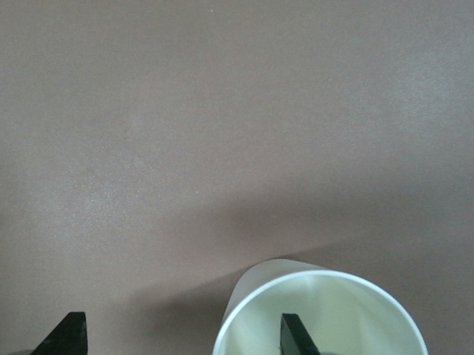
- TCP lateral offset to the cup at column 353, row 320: Right 3.6in.
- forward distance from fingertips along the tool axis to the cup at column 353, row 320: 0.6in.
